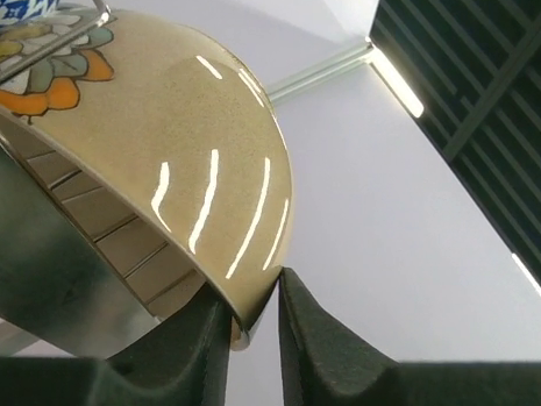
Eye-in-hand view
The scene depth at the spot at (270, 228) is thirteen centimetres.
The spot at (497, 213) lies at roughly two hundred sixty-nine centimetres from the camera.
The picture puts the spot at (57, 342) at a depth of fifteen centimetres.
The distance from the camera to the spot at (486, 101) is two hundred thirty-four centimetres.
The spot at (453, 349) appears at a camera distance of eighty-five centimetres.
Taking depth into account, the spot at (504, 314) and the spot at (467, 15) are one hundred seventy-four centimetres apart.
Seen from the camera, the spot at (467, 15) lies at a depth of two hundred twenty-two centimetres.
